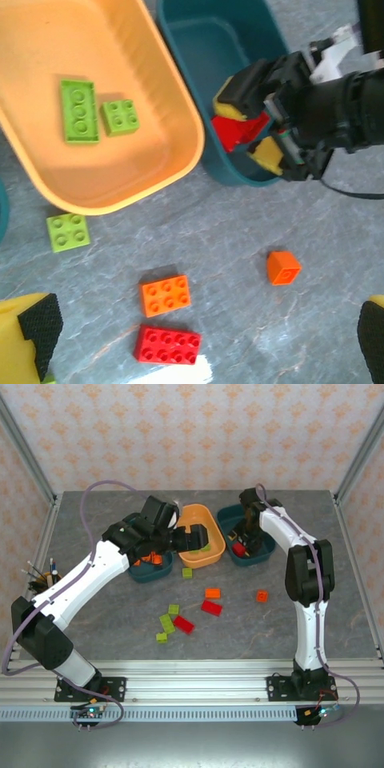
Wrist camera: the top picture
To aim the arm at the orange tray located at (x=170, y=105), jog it 1.7 inches to the left and 0.4 inches up.
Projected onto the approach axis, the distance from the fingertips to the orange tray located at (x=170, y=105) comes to 10.6 inches.
